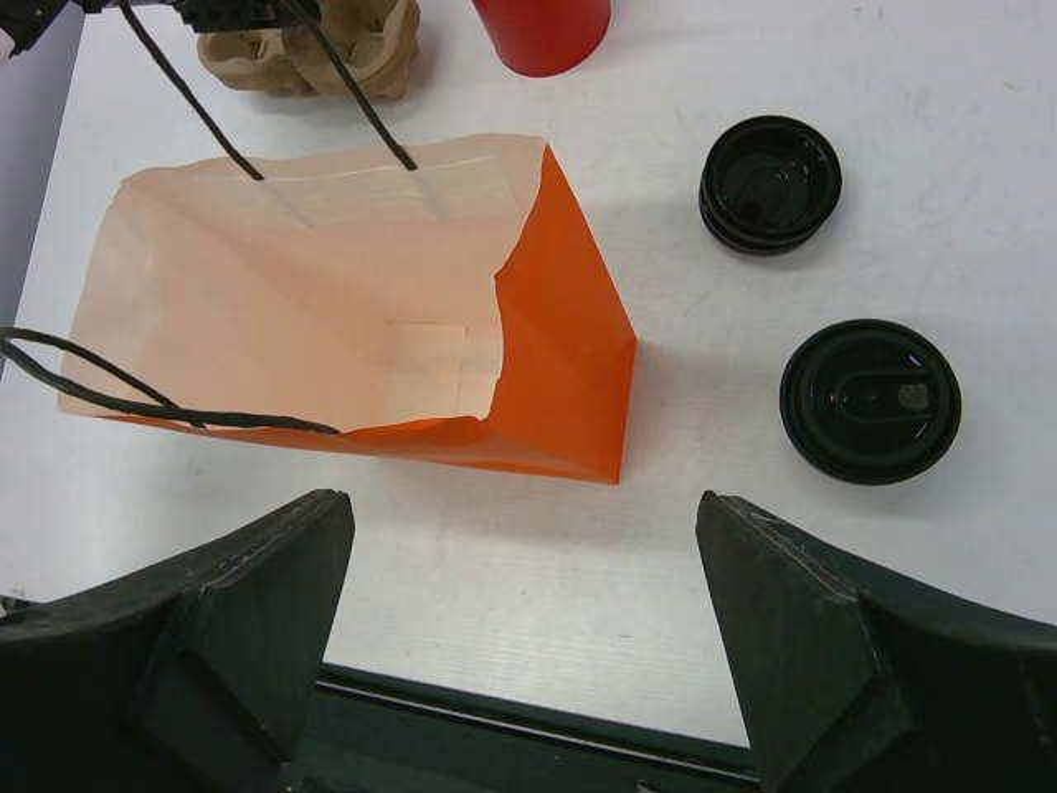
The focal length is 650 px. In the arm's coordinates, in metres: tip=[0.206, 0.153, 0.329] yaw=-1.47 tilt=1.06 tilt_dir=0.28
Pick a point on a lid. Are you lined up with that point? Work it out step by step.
Lid: at (871, 397)
Spot straight below the gripper: (658, 496)
Gap right in the image ≈ 0.120 m
Gap up in the image ≈ 0.049 m
Image right, in the arm's axes = (cos(yaw), sin(yaw)) = (cos(-1.47), sin(-1.47)) = (0.101, -0.995)
Image up, in the arm's axes = (-sin(yaw), cos(yaw)) = (0.995, 0.101)
Move = gap right × image right + gap up × image up = 0.120 × (0.101, -0.995) + 0.049 × (0.995, 0.101) = (0.061, -0.114) m
Target = tip + move = (0.206, 0.153) + (0.061, -0.114) = (0.267, 0.039) m
Distance to move = √(0.061² + (-0.114)²) = 0.129 m
Lined up (within 0.02 m)? 0.129 ≥ 0.02, so no
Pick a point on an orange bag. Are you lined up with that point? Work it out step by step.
Orange bag: at (431, 313)
Spot straight below the gripper: (658, 496)
Gap right in the image ≈ -0.160 m
Gap up in the image ≈ 0.135 m
Image right, in the arm's axes = (cos(yaw), sin(yaw)) = (cos(-1.47), sin(-1.47)) = (0.101, -0.995)
Image up, in the arm's axes = (-sin(yaw), cos(yaw)) = (0.995, 0.101)
Move = gap right × image right + gap up × image up = -0.160 × (0.101, -0.995) + 0.135 × (0.995, 0.101) = (0.118, 0.173) m
Target = tip + move = (0.206, 0.153) + (0.118, 0.173) = (0.324, 0.326) m
Distance to move = √(0.118² + 0.173²) = 0.209 m
Lined up (within 0.02 m)? 0.209 ≥ 0.02, so no
